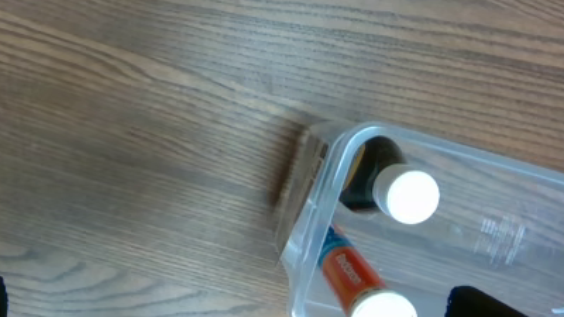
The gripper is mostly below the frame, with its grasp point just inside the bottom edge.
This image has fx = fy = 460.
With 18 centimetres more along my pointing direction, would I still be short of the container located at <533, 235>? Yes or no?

yes

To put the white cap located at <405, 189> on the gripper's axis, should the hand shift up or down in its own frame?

down

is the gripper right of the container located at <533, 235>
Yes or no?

no

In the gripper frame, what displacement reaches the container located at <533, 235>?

26.6 centimetres to the right, 17.3 centimetres down, 24.4 centimetres forward

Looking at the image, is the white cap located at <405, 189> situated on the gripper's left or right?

right

